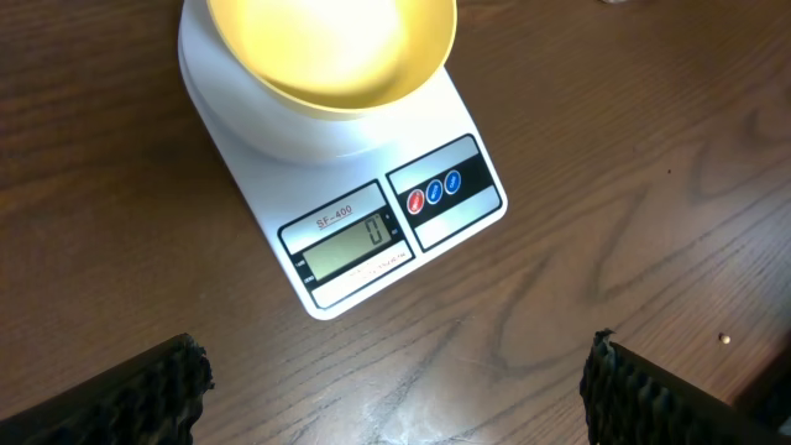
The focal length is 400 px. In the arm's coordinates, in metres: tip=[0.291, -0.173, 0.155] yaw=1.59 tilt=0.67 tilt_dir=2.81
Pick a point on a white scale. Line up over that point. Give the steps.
White scale: at (372, 241)
Going straight down, the gripper lands at: (329, 319)
Gap right in the picture ≈ 0.024 m
Gap up in the picture ≈ 0.047 m
Picture right, in the arm's axes = (cos(yaw), sin(yaw)) = (cos(1.59), sin(1.59)) = (-0.019, 1.000)
Picture up, in the arm's axes = (-sin(yaw), cos(yaw)) = (-1.000, -0.019)
Move = gap right × picture right + gap up × picture up = 0.024 × (-0.019, 1.000) + 0.047 × (-1.000, -0.019) = (-0.047, 0.023) m
Target = tip + move = (0.291, -0.173) + (-0.047, 0.023) = (0.244, -0.150) m
Length of the move = √((-0.047)² + 0.023²) = 0.052 m
Lined up already (within 0.02 m)? 0.052 ≥ 0.02, so no
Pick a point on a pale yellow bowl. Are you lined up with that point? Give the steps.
Pale yellow bowl: at (328, 51)
Going straight down, the gripper lands at: (329, 319)
Gap right in the picture ≈ -0.010 m
Gap up in the picture ≈ 0.148 m
Picture right, in the arm's axes = (cos(yaw), sin(yaw)) = (cos(1.59), sin(1.59)) = (-0.019, 1.000)
Picture up, in the arm's axes = (-sin(yaw), cos(yaw)) = (-1.000, -0.019)
Move = gap right × picture right + gap up × picture up = -0.010 × (-0.019, 1.000) + 0.148 × (-1.000, -0.019) = (-0.148, -0.013) m
Target = tip + move = (0.291, -0.173) + (-0.148, -0.013) = (0.143, -0.186) m
Length of the move = √((-0.148)² + (-0.013)²) = 0.149 m
Lined up (within 0.02 m)? 0.149 ≥ 0.02, so no
